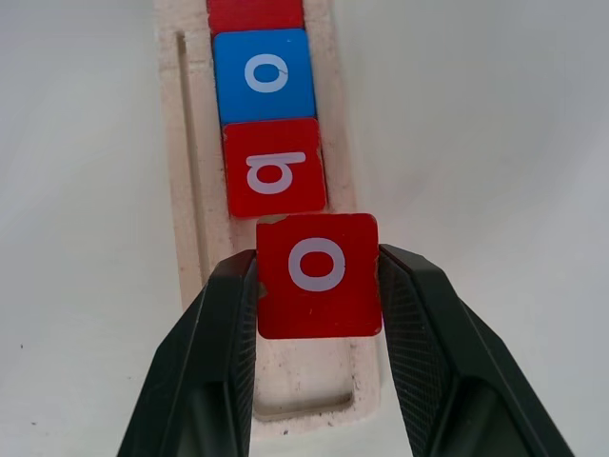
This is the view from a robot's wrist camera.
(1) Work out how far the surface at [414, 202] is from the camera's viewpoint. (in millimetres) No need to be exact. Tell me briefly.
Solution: About 133 millimetres.
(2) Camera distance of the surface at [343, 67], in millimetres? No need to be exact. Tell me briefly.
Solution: Depth: 133 millimetres.
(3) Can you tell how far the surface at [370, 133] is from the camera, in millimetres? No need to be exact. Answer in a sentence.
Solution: It's 133 millimetres away.
